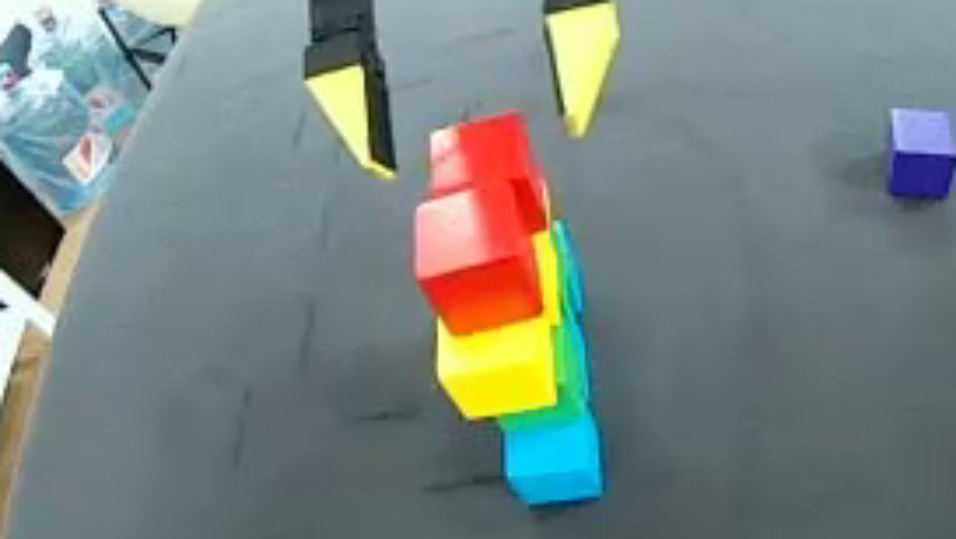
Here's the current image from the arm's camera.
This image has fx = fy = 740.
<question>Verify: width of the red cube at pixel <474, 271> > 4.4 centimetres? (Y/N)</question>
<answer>N</answer>
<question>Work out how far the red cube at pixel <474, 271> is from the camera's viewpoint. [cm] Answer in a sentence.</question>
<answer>As far as I can tell, the red cube at pixel <474, 271> is 20 centimetres from the camera.</answer>
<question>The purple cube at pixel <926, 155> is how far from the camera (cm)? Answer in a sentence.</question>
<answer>The camera sees the purple cube at pixel <926, 155> at a depth of 30 centimetres.</answer>
